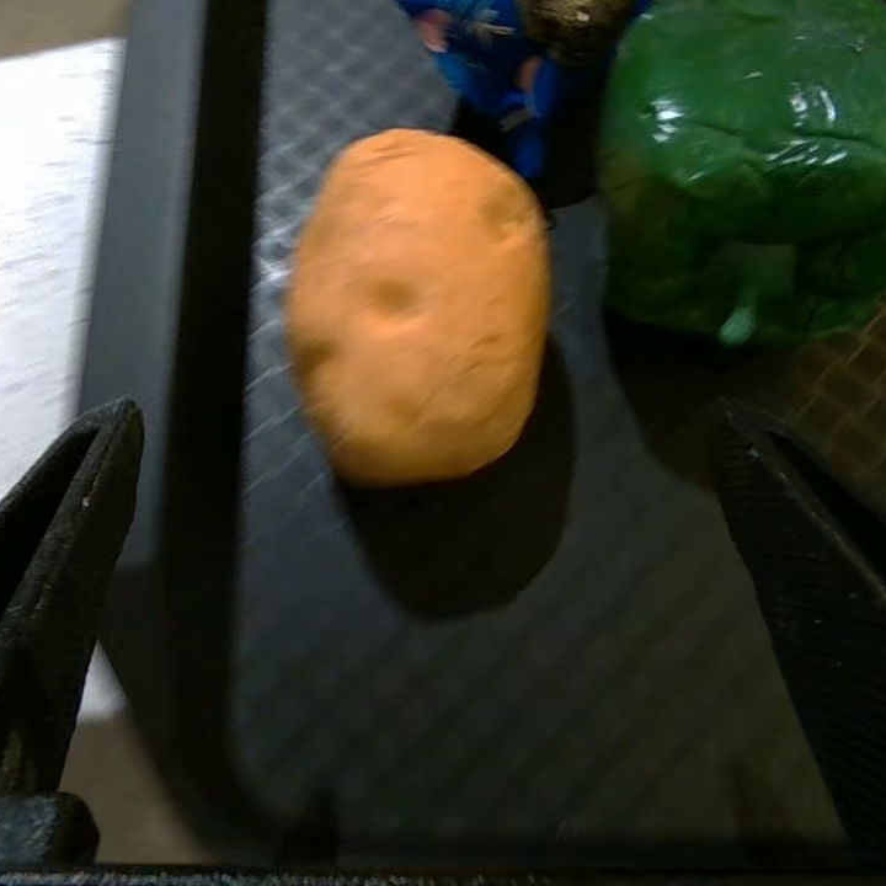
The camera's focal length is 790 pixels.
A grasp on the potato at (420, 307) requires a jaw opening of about 6 centimeters.
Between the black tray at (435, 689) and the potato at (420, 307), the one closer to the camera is the potato.
